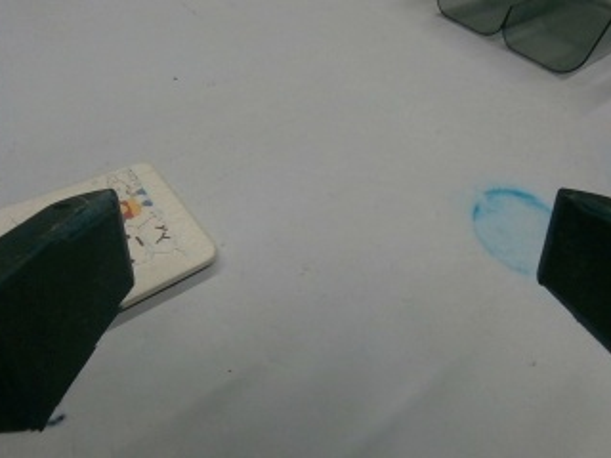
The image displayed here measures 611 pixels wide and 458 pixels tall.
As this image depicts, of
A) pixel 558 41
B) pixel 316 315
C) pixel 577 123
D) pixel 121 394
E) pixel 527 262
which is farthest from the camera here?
pixel 558 41

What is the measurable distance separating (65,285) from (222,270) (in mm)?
81

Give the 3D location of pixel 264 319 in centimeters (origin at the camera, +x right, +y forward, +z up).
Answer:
(-1.3, 13.5, -3.0)

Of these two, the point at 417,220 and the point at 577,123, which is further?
the point at 577,123

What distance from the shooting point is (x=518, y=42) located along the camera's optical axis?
0.948ft

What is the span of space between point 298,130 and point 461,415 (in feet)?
0.46

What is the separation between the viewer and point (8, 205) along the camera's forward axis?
6.14 inches

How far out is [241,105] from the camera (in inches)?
8.36

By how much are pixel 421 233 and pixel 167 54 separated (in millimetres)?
177

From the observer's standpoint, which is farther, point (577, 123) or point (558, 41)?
point (558, 41)

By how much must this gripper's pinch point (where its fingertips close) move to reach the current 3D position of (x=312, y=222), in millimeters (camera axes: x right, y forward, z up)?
(-5, 57, -2)

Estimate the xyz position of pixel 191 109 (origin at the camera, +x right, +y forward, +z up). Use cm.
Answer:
(-5.6, 20.6, 5.9)

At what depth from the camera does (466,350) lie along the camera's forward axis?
0.443 feet

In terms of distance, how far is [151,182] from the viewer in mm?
170

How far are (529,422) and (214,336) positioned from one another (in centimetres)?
9.9

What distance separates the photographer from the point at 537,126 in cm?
22.8

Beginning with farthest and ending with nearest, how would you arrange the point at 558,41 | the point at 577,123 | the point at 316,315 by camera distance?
the point at 558,41, the point at 577,123, the point at 316,315

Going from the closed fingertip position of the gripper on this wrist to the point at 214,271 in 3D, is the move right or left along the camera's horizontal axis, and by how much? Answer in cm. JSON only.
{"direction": "left", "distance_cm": 3.9}

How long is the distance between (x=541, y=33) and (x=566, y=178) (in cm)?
14.0

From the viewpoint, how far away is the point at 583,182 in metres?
0.20

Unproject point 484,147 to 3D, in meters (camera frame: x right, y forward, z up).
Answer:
(0.091, 0.210, 0.042)

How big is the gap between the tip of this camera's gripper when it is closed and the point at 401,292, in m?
0.06

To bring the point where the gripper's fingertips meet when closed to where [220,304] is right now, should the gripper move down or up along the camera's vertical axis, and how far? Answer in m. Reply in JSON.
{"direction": "down", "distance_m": 0.029}

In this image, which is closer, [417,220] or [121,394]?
[121,394]

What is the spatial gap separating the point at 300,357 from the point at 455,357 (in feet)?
0.17

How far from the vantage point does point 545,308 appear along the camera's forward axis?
0.15 m

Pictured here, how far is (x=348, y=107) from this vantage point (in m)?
0.22
